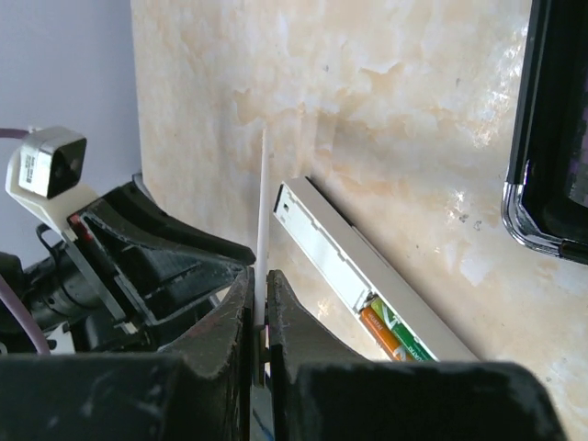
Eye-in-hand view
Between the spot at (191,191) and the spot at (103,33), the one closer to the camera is the spot at (191,191).
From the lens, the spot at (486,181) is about 16.8 cm away.
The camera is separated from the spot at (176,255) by 27.9 cm.
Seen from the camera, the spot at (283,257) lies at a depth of 32.2 cm.
